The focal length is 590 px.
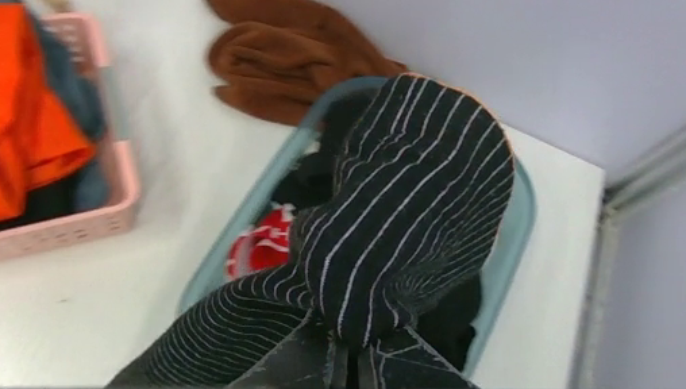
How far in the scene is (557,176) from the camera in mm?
721

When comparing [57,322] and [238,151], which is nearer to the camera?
[57,322]

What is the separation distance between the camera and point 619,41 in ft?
1.89

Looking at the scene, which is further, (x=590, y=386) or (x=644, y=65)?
(x=590, y=386)

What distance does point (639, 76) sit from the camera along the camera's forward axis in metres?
0.60

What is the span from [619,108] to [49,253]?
61.5cm

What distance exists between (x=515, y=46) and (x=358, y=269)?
1.893ft

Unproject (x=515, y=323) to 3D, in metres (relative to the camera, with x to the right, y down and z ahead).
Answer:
(0.189, 0.142, 0.629)

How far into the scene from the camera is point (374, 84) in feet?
1.99

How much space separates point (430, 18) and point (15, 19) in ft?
1.30

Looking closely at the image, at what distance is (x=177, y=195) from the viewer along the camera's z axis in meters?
0.60

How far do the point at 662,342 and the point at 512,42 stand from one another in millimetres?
345

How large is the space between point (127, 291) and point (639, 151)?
0.60 metres

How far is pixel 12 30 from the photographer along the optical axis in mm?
509

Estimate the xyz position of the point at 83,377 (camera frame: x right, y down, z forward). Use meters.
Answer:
(-0.231, 0.163, 0.518)

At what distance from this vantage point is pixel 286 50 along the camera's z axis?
643mm

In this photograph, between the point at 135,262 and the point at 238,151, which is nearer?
the point at 135,262

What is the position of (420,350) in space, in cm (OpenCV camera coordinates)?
(1.3, 2.5, 9.3)

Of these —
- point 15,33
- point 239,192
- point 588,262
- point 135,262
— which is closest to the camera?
point 15,33

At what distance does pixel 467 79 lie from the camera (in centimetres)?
69.2

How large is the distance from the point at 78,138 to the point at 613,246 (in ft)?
2.03

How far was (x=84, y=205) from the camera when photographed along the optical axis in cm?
53.2

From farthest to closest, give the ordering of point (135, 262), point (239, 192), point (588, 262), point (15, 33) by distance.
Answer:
1. point (588, 262)
2. point (239, 192)
3. point (135, 262)
4. point (15, 33)
